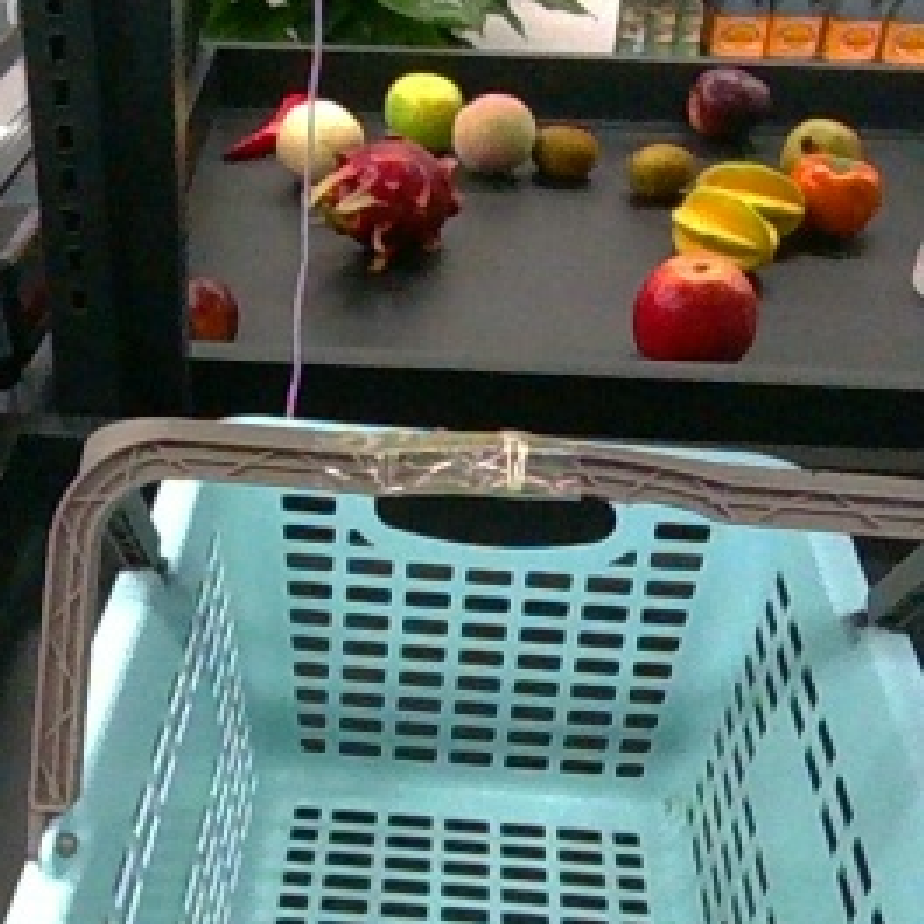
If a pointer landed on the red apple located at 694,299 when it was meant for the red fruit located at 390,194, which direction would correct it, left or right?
left

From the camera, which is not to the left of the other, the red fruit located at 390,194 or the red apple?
the red apple

